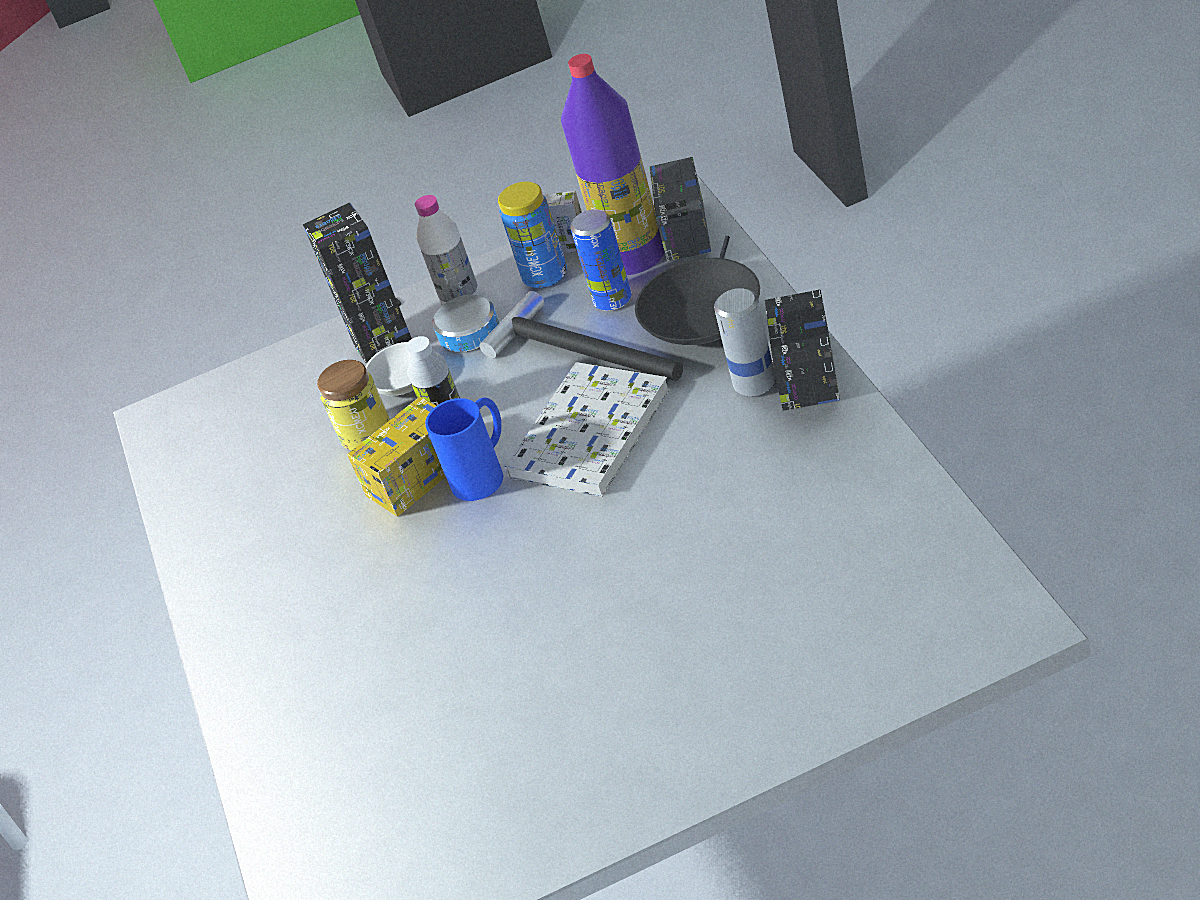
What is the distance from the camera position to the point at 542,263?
7.944 feet

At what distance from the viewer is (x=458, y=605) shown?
206.2 centimetres

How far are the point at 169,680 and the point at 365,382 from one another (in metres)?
1.192

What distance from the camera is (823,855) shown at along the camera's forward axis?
8.685ft

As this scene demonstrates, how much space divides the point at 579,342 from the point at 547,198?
255mm

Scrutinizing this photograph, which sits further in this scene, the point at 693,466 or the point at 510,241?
the point at 510,241

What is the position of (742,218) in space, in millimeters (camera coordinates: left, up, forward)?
(-301, 489, 3806)

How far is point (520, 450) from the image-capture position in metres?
2.197

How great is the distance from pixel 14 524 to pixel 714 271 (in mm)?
1881

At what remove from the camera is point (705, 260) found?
2.357 meters

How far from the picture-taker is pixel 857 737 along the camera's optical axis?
1803 mm

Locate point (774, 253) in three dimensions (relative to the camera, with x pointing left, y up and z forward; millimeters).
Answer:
(-358, 403, 3695)

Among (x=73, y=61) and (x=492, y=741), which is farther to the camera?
(x=73, y=61)

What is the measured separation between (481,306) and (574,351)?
0.157 m

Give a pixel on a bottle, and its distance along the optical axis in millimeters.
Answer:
(610, 164), 2311 millimeters

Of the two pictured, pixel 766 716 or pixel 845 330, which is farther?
pixel 845 330

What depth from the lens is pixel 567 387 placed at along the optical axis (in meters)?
2.262

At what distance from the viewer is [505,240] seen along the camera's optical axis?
3.946m
